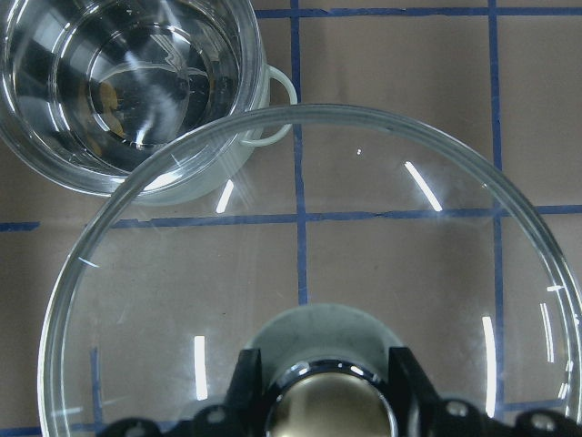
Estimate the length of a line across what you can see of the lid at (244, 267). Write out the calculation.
True size ≈ 23.7 cm
Edge pixels: (61, 273), (563, 259)
Size in pixels = √((563 - 61)² + (273 - 259)²) = 502 px
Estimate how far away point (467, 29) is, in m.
0.507
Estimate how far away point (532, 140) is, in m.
0.512
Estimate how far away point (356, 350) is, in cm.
15.0
